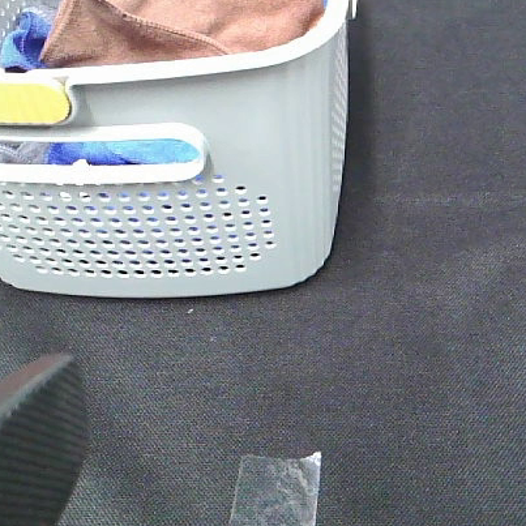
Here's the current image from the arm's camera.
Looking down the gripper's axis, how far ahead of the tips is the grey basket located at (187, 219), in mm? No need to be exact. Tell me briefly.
About 234 mm along the axis.
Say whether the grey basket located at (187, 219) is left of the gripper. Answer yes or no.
yes
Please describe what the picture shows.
The picture shows a light grey perforated plastic basket holding brown and blue cloths on a dark fabric surface, with a piece of clear, shiny material near the bottom edge and a dark, ridged part at the left.
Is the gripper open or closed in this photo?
It cannot be determined with certainty, as only one dark finger-like part is visible at the left edge.
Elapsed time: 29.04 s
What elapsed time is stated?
The stated elapsed time is 29.04 s.
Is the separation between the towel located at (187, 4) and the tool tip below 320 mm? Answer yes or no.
no
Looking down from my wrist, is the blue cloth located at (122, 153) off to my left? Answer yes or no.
yes
